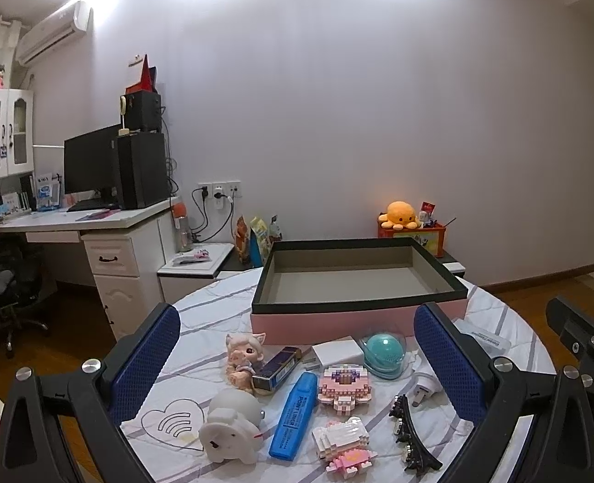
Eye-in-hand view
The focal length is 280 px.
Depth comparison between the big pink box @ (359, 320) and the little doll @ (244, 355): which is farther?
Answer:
It would be the big pink box.
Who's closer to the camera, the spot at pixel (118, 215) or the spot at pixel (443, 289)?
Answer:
Looks like the spot at pixel (443, 289).
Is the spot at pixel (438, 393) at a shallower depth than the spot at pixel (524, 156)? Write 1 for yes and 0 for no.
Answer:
1
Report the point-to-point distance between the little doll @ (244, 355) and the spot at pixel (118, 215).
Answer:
Straight line: 110 cm.
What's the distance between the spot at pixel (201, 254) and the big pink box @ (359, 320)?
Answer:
That's roughly 112 cm.
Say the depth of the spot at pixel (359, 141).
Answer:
Estimated at 139 cm.
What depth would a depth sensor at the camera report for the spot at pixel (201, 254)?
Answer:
Looks like 131 cm.
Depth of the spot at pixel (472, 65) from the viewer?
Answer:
It's 120 cm away.
